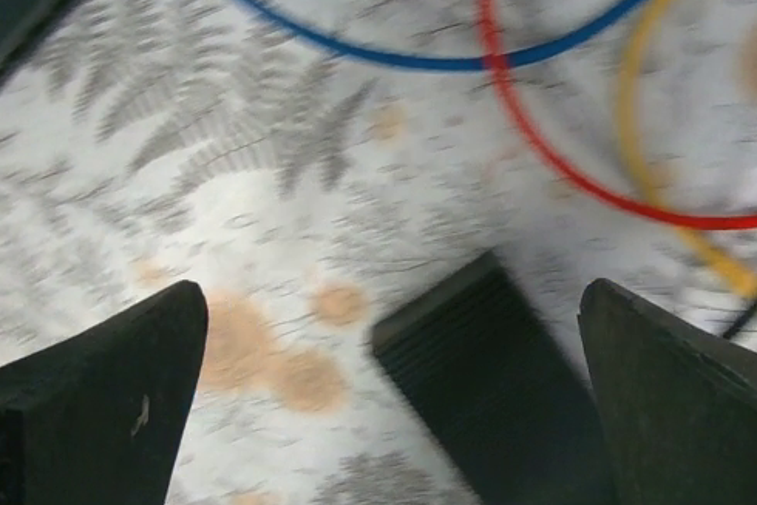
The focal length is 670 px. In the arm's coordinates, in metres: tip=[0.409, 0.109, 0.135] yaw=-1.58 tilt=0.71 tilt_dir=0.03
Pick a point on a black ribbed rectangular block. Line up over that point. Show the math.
Black ribbed rectangular block: pixel (464, 348)
Where the gripper would land: (408, 204)
Error right in the image ≈ 0.023 m
Error up in the image ≈ -0.055 m
Image right, in the arm's axes = (cos(yaw), sin(yaw)) = (cos(-1.58), sin(-1.58)) = (-0.009, -1.000)
Image up, in the arm's axes = (-sin(yaw), cos(yaw)) = (1.000, -0.009)
Move = error right × image right + error up × image up = 0.023 × (-0.009, -1.000) + (-0.055) × (1.000, -0.009) = (-0.055, -0.023) m
Target = tip + move = (0.409, 0.109) + (-0.055, -0.023) = (0.354, 0.086) m
Length of the move = √((-0.055)² + (-0.023)²) = 0.060 m
Lined up to begin with (within 0.02 m)? 0.060 ≥ 0.02, so no
